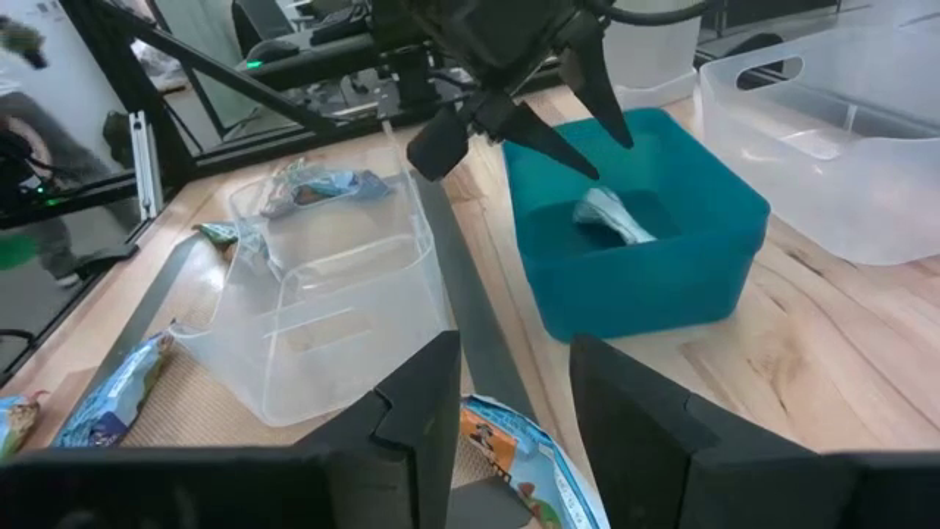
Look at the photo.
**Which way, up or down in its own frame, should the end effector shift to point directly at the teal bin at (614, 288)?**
Down.

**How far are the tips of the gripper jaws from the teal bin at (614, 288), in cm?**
15.4 centimetres.

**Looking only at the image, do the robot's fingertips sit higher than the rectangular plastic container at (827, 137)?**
No.

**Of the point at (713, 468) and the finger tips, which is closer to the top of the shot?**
The finger tips.

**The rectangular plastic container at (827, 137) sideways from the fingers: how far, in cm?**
Right by 28.5 centimetres.

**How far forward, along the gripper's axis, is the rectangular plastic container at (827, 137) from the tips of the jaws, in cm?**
31.3 centimetres.

